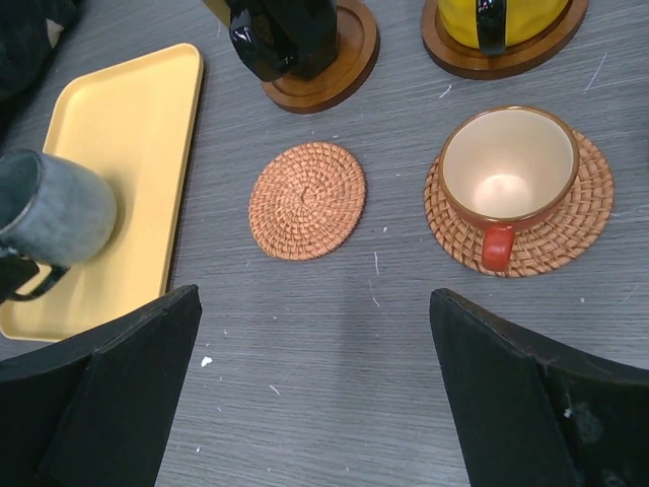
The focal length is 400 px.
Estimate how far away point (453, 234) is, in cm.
25.3
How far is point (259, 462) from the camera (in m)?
0.271
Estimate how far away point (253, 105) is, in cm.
36.4
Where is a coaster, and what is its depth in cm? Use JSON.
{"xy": [307, 202], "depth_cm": 30.6}
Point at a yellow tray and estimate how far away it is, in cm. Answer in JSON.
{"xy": [123, 119], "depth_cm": 43.4}
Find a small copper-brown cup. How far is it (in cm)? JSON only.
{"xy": [510, 159], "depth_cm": 21.7}
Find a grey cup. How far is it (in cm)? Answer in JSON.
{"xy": [57, 207], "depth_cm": 32.4}
